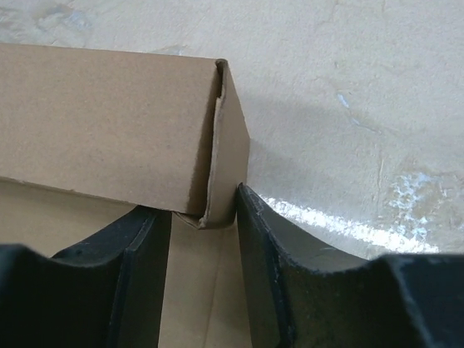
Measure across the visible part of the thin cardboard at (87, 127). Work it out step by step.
Real size ≈ 5.0 cm
Edge pixels: (82, 194), (95, 50)
Apparent size = √((95 − 82)² + (194 − 50)²) = 145 px
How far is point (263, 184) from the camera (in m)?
0.18
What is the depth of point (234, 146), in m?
0.14
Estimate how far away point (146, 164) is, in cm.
10.0
